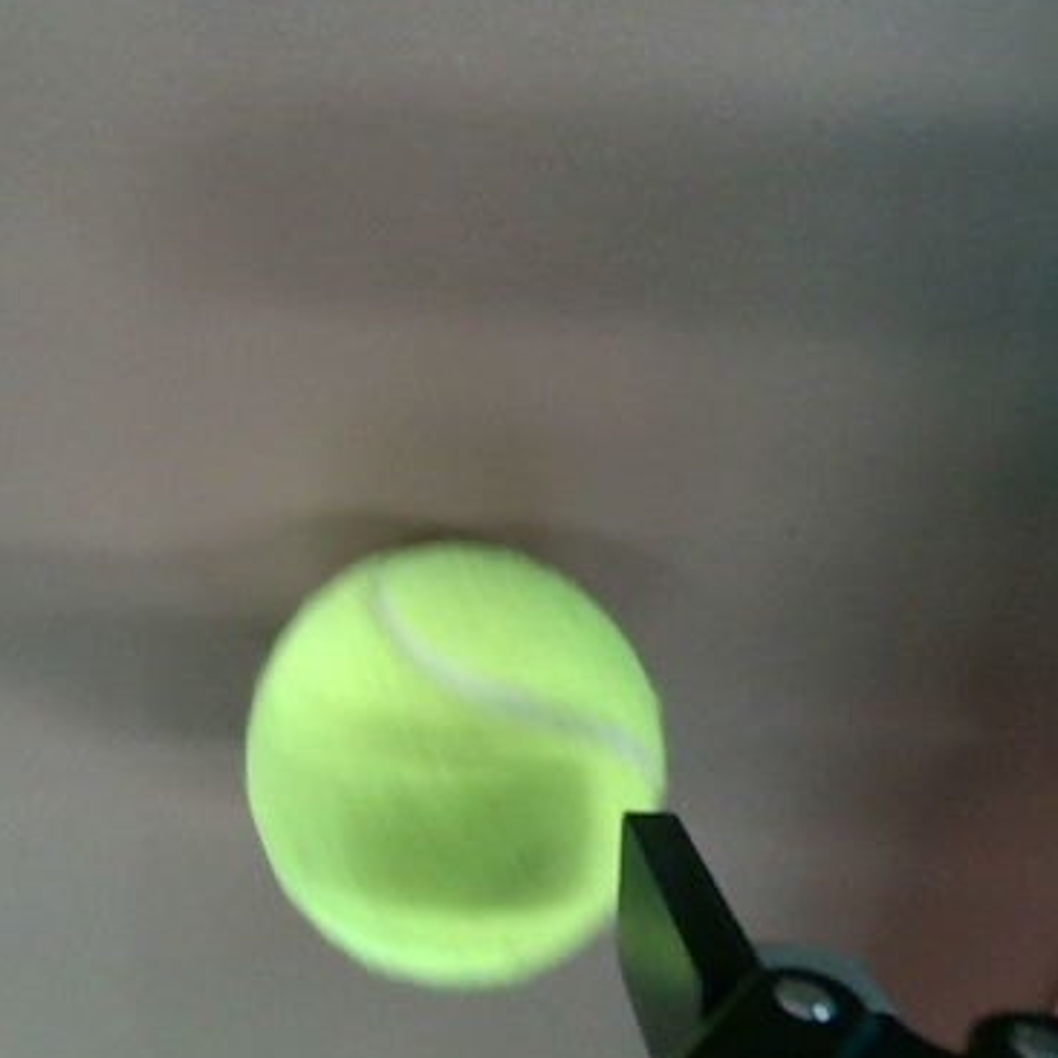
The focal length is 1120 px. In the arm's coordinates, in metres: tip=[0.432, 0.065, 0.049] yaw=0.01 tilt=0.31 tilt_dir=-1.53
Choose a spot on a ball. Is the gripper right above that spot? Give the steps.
Ball: pixel (455, 764)
Where the gripper would land: (302, 802)
Error right in the picture ~ 0.022 m
Error up in the picture ~ 0.008 m
Picture right, in the arm's axes = (cos(yaw), sin(yaw)) = (cos(0.01), sin(0.01)) = (1.000, 0.010)
Picture up, in the arm's axes = (-sin(yaw), cos(yaw)) = (-0.010, 1.000)
Move = error right * picture right + error up * picture up = 0.022 * (1.000, 0.010) + 0.008 * (-0.010, 1.000) = (0.022, 0.008) m
Target = tip + move = (0.432, 0.065) + (0.022, 0.008) = (0.454, 0.073) m
Distance to move = sqrt(0.022**2 + 0.008**2) = 0.023 m
Lined up (within 0.02 m)? 0.023 >= 0.02, so no
